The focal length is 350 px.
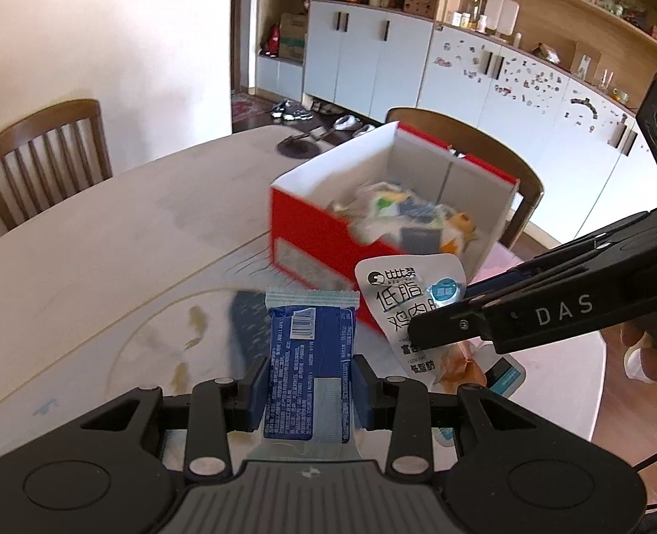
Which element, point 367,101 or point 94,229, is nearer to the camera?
point 94,229

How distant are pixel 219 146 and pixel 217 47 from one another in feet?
2.57

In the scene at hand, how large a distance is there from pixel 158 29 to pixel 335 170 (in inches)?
38.67

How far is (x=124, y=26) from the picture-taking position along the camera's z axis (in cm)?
75.8

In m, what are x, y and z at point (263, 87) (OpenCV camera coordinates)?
(-0.558, -1.614, 2.765)

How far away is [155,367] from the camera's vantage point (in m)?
0.29

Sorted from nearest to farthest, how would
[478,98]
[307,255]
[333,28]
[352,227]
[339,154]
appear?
[352,227]
[307,255]
[339,154]
[478,98]
[333,28]

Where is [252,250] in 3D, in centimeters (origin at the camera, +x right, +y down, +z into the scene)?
(-9.3, -2.1, 41.9)

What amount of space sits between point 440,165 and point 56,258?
1.864 ft

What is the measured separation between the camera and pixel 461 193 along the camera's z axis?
0.49 m

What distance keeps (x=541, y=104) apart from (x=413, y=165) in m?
1.51

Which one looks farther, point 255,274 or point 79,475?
point 255,274

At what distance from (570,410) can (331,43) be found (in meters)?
2.48

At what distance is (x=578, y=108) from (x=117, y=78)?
2.01m

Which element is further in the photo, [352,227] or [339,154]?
[339,154]

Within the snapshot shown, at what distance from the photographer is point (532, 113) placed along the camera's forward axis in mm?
1483

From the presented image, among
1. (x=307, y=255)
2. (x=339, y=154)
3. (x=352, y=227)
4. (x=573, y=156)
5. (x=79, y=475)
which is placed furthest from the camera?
(x=573, y=156)

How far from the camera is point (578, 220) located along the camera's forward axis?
157.8 cm

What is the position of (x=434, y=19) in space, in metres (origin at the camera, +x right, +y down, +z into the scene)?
(0.627, -1.436, 1.562)

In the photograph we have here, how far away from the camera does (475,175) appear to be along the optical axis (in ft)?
1.52

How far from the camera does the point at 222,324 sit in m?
0.34

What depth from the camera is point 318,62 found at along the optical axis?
7.352 feet

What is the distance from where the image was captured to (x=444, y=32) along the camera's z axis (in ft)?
5.14
